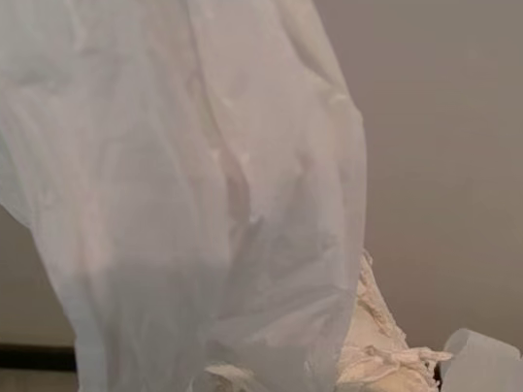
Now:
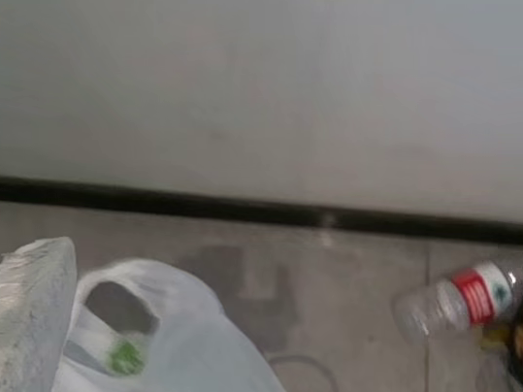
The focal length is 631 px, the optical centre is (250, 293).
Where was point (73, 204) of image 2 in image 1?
[56, 367]
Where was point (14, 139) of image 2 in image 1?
[11, 305]
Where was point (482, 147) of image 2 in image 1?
[404, 293]
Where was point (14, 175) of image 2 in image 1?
[5, 341]
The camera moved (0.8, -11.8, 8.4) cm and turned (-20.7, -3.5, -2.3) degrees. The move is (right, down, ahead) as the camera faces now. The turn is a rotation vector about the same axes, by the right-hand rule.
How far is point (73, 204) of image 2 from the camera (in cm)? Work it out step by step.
Match in image 1: (56, 367)
Lens distortion: small
Without the rotation = (56, 367) rotated by (20.7, 3.5, 2.3) degrees = (95, 129)
Disparity in y = 129 − 204 = -75 px
Pixels from centre = 129 − 293 = -164 px
Depth = (focal length × move down − pixels from centre × move ahead) / disparity = (631 × (-11.8) − (-164) × 8.4) / (-75) = (-7445.8 − (-1377.6)) / (-75) = -6068.2 / (-75) = 80.9 cm
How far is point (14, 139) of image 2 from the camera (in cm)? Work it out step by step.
Match in image 1: (11, 305)
Lens distortion: small
Without the rotation = (11, 305) rotated by (20.7, 3.5, 2.3) degrees = (45, 61)
Disparity in y = 61 − 139 = -78 px
Pixels from centre = 61 − 293 = -232 px
Depth = (focal length × move down − pixels from centre × move ahead) / disparity = (631 × (-11.8) − (-232) × 8.4) / (-78) = (-7445.8 − (-1948.8)) / (-78) = -5497 / (-78) = 70.5 cm
